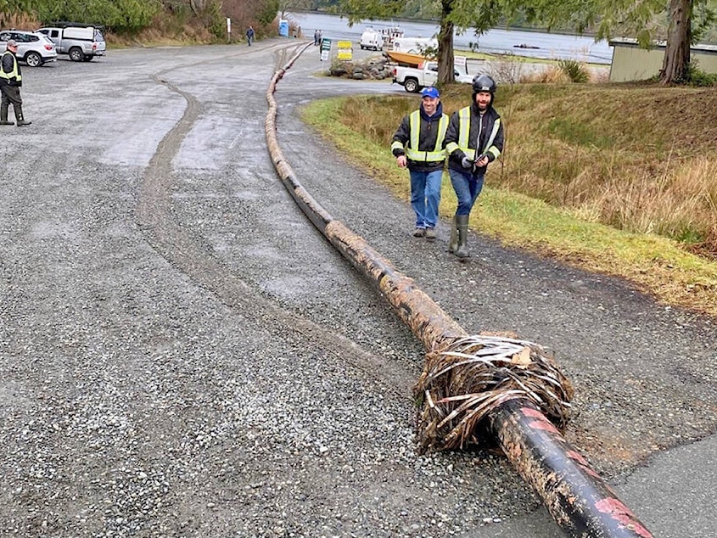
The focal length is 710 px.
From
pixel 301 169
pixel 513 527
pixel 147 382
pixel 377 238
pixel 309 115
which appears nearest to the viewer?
pixel 513 527

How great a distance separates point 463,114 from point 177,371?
3.98 m

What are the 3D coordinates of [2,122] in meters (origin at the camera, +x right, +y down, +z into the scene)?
(-6.96, -2.86, 14.08)

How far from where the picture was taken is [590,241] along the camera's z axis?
849 centimetres

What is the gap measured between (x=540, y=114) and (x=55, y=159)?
1579 centimetres

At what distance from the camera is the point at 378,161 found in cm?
1359

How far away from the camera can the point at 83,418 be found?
13.7 feet

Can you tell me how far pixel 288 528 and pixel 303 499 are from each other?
224mm

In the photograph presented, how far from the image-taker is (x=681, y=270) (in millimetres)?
7307

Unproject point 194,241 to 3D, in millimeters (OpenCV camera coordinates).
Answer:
(-1769, -298, 7747)

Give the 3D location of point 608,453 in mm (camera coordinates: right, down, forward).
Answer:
(1434, 1057, 4058)

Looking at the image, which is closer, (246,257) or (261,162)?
(246,257)

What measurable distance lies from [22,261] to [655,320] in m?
5.79

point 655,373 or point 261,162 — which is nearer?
point 655,373

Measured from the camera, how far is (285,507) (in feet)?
11.5

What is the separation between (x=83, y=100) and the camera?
18.5 m

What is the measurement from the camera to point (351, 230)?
28.0 feet

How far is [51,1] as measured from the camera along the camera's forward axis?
36.5 m

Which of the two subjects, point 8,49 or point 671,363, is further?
point 8,49

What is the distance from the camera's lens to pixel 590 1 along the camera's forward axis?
21.3 m

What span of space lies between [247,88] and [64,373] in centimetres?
2137

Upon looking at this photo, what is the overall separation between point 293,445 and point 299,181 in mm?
7595

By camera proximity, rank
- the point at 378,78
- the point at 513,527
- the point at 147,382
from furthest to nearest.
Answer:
1. the point at 378,78
2. the point at 147,382
3. the point at 513,527
